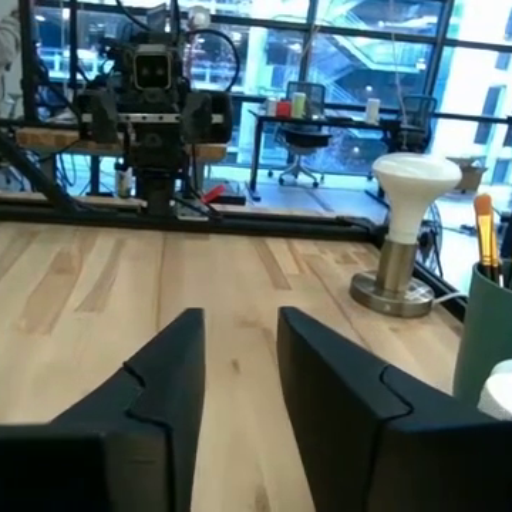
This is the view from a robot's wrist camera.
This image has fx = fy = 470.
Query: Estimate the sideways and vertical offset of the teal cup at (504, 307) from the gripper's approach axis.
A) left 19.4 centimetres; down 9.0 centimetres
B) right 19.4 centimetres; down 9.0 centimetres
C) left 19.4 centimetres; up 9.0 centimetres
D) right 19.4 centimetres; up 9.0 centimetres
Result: B) right 19.4 centimetres; down 9.0 centimetres
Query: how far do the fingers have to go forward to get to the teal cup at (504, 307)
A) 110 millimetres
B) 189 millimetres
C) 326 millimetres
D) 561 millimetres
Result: B) 189 millimetres
